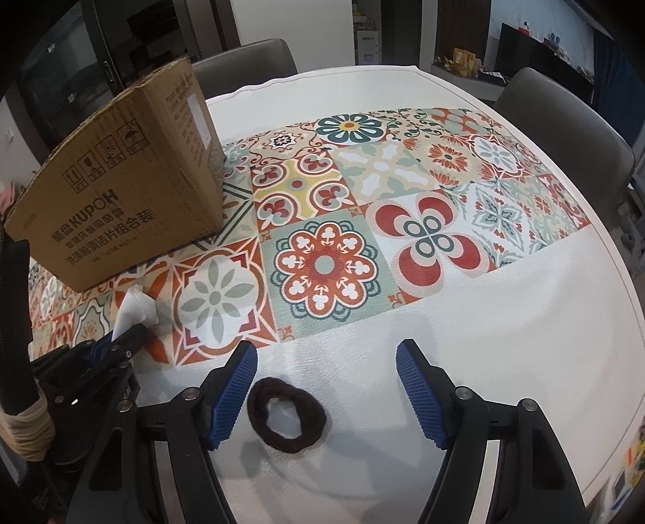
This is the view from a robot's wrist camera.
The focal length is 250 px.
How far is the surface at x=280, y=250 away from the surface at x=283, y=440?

approx. 14.1 centimeters

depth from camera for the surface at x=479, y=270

approx. 17.7 centimeters

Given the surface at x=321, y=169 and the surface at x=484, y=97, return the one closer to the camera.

the surface at x=321, y=169

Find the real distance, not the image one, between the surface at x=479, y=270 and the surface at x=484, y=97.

approx. 261.9 centimeters

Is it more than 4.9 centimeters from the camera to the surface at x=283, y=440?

yes

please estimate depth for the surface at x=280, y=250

approx. 20.0 centimeters

